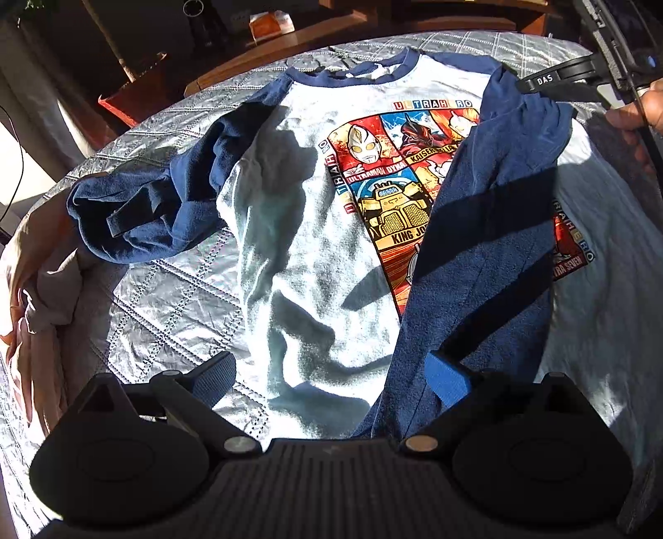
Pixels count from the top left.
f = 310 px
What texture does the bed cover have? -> Quilted, with stitched lines
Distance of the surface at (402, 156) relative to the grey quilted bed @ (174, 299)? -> I get 21.6 centimetres.
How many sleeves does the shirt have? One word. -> Two
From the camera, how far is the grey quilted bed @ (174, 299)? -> I'd say 21.9 centimetres.
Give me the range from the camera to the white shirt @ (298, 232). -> Looks like 22.0 centimetres.
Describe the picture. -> A white shirt with navy sleeves and a colourful Ultraman print lies on a sunlit grey quilted bed, with a black gripper at the bottom edge and a hand holding a device at the right.
